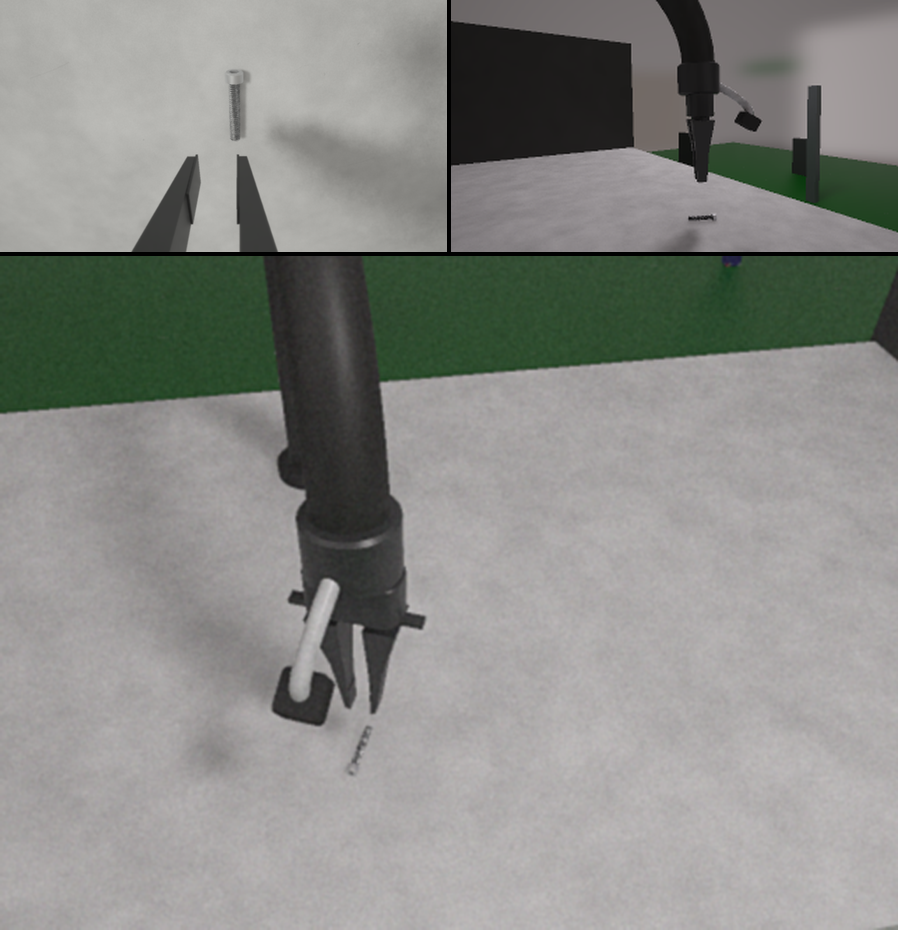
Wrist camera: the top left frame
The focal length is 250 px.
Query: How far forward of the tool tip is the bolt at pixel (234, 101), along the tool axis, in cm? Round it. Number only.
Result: 6
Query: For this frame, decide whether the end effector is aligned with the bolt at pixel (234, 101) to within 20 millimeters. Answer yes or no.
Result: Yes
